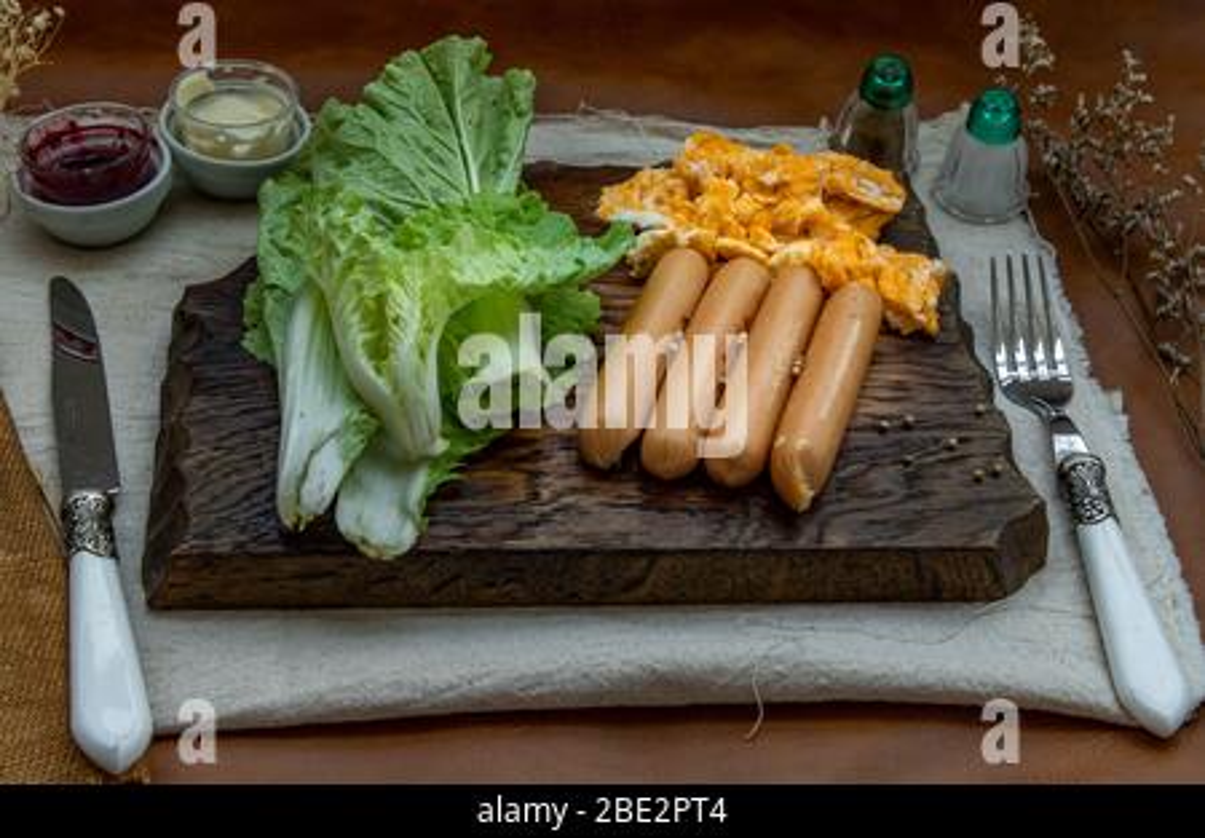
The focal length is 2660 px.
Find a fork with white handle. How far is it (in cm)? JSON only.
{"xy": [1083, 496], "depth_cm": 98.7}
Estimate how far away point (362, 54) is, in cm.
121.0
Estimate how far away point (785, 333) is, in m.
0.995
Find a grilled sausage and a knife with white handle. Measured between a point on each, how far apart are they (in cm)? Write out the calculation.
Grilled sausage: pixel (826, 394), depth ≈ 97.3 cm
Knife with white handle: pixel (95, 544), depth ≈ 94.7 cm
Offset in the image plane ≈ 26.8 cm
Depth offset = 97.3 − 94.7 = 2.6 cm
Straight-line distance = √(offset in the image plane² + depth offset²) = √(26.8² + 2.6²) = 26.9 cm
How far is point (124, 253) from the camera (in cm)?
108.1
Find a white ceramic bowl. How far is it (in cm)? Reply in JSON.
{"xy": [100, 215], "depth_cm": 106.5}
